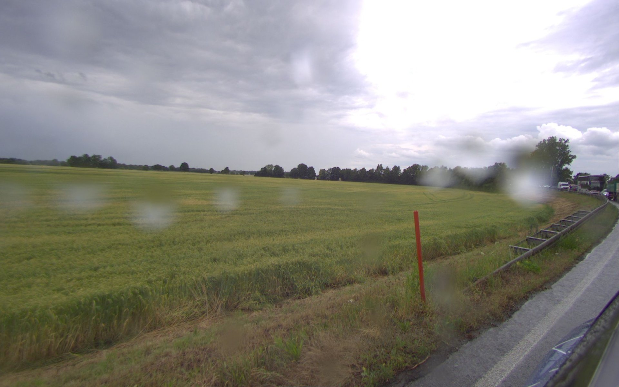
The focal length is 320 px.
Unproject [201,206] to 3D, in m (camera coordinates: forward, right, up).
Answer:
(21.72, -7.06, -1.08)

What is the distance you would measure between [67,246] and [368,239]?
9.48 m

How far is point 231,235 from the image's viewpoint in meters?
12.2

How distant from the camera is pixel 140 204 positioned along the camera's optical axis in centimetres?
2128

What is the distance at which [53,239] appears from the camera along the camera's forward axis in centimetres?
974

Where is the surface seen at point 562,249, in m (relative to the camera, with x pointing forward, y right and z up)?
(7.39, 5.92, -1.32)

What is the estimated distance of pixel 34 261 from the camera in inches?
292

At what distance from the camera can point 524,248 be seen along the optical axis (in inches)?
270

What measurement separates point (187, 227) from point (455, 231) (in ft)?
36.8

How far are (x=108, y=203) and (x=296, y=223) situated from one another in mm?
14951

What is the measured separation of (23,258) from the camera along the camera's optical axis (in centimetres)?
790

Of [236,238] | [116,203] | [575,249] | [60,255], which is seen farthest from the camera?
[116,203]

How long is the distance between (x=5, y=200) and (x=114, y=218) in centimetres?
1272

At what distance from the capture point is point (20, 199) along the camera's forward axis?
2193cm

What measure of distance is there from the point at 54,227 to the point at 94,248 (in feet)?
17.1

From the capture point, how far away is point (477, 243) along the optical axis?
13794 millimetres

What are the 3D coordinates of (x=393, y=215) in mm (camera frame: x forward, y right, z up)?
(22296, 6157, -1729)

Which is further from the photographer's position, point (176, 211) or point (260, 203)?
point (260, 203)

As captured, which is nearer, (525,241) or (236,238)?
(525,241)

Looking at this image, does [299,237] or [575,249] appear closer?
[575,249]

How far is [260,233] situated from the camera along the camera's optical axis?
12862mm

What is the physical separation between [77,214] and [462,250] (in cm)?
1741

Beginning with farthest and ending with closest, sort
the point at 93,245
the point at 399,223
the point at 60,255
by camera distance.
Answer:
the point at 399,223 → the point at 93,245 → the point at 60,255
